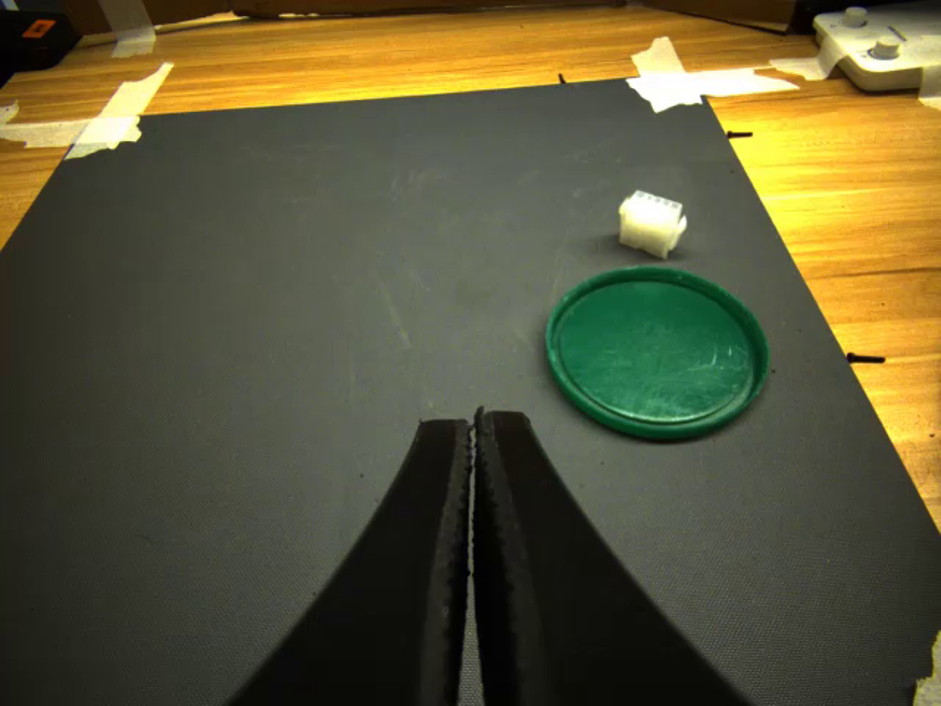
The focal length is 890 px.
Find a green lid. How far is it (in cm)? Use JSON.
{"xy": [657, 349], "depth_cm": 33.5}
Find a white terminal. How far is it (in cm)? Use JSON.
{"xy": [652, 222], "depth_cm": 36.9}
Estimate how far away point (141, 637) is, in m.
0.277
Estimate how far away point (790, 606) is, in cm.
26.4
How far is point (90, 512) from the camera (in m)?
0.311
